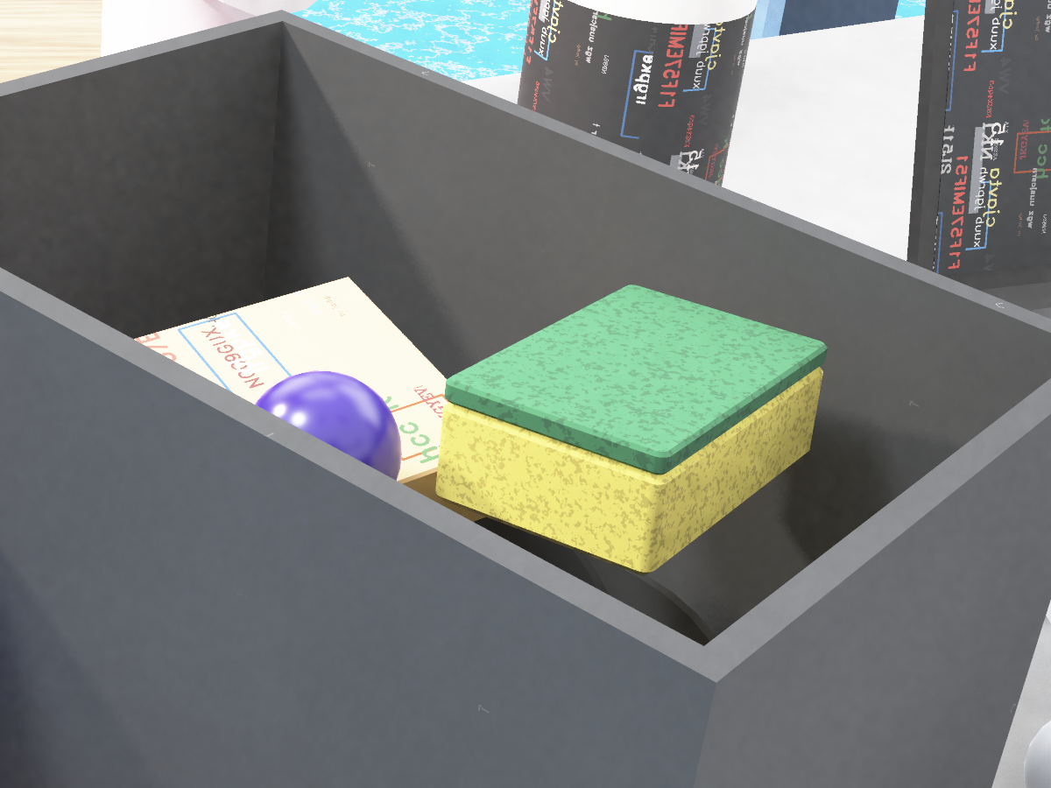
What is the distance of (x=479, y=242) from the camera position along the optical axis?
2.053 feet

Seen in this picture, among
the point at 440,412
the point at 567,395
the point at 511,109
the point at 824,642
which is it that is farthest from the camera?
the point at 511,109

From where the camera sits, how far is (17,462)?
0.48 m

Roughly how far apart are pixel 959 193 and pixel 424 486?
0.45m

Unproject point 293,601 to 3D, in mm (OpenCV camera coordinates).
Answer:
(-51, 45, 433)

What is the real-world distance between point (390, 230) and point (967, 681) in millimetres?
244

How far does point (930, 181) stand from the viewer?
887 mm

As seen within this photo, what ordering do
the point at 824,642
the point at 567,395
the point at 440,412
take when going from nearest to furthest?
the point at 824,642 → the point at 567,395 → the point at 440,412

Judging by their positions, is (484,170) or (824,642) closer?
(824,642)

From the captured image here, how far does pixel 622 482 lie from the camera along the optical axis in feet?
1.53

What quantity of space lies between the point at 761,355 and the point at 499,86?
60.5 centimetres

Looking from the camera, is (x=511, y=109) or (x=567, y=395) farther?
(x=511, y=109)

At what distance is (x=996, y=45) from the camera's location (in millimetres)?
883

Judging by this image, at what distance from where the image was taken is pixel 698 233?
0.57m

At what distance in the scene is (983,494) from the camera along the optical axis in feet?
1.50

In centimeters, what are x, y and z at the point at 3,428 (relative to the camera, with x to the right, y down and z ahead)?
(-12.6, 0.8, 47.9)

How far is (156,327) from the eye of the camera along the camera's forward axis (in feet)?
2.15

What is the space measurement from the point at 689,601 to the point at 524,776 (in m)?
0.22

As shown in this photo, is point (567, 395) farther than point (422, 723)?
Yes

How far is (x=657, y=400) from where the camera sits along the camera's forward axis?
488mm

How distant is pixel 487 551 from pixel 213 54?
0.28m

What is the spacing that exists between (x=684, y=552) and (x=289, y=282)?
0.565 feet

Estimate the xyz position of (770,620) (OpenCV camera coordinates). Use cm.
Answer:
(4.8, 4.4, 38.5)
